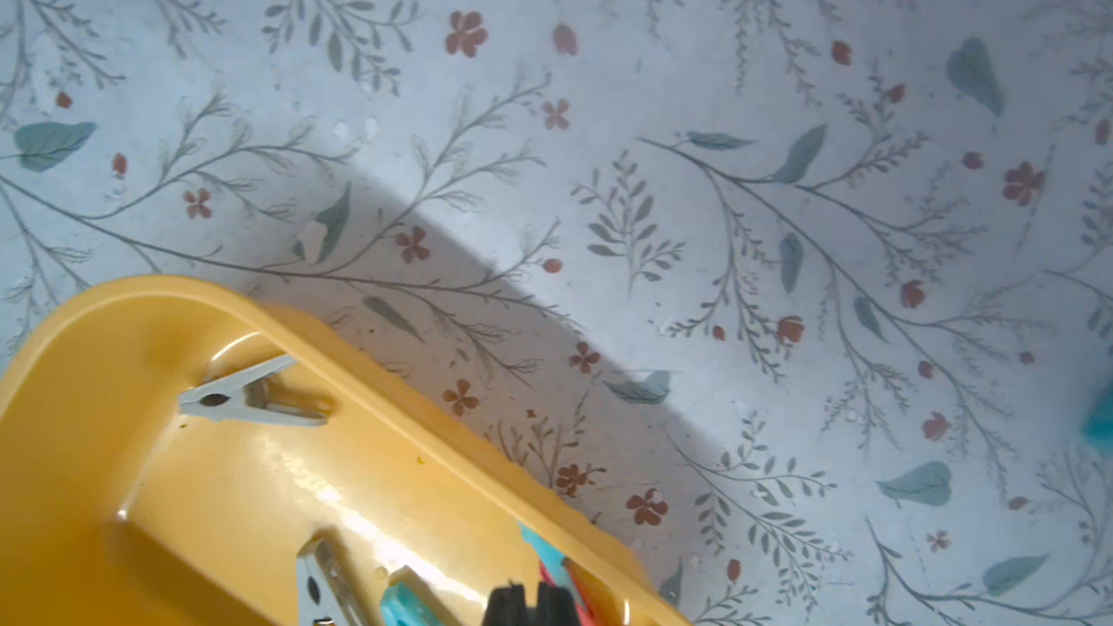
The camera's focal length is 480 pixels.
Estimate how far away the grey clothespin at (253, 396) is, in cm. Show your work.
True size: about 2.1 cm
Edge pixels: (252, 421), (255, 365)
Size in pixels = sqrt((255 - 252)^2 + (421 - 365)^2) = 56 px
Depth = focal length * true size / size in pixels = 480 * 2.1 / 56 = 18.0 cm
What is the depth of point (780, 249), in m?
0.206
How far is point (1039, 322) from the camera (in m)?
0.212
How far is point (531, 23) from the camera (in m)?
0.194
